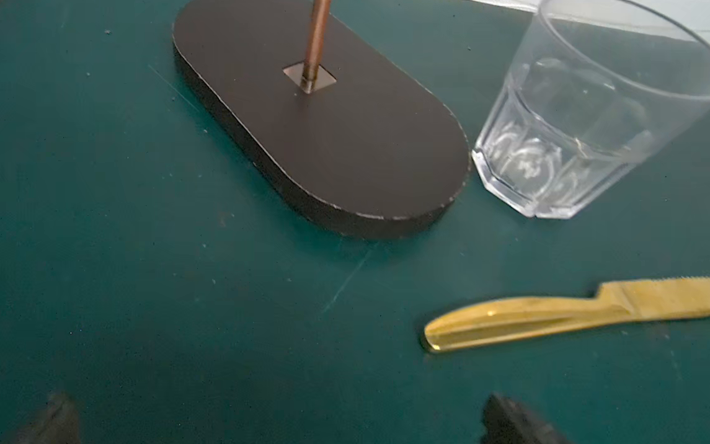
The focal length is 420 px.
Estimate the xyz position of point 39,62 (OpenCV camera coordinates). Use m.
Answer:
(-0.196, -0.093, 0.226)

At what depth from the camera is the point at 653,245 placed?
26.3 cm

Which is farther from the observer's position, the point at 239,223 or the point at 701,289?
the point at 701,289

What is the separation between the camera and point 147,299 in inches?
6.54

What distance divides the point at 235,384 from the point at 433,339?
0.276 feet

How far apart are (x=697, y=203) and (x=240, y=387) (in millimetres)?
297

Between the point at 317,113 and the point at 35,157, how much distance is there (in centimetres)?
15.0

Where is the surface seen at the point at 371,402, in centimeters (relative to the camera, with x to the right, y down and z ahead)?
(0.5, 6.5, 17.0)

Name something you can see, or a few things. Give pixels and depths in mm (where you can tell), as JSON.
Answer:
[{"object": "gold knife", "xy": [612, 314], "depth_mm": 224}, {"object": "clear glass", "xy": [593, 100]}, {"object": "wire stand", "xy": [315, 108]}]

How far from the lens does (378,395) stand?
173 mm

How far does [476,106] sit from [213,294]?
21.9cm

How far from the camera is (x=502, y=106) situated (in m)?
0.230

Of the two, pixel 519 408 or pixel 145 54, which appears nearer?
pixel 519 408

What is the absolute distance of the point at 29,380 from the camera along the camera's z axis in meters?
0.138

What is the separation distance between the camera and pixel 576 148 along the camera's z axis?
214 mm

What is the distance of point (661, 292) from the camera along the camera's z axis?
0.794 feet

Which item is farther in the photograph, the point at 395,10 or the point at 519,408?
the point at 395,10

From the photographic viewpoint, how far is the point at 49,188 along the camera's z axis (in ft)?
0.595
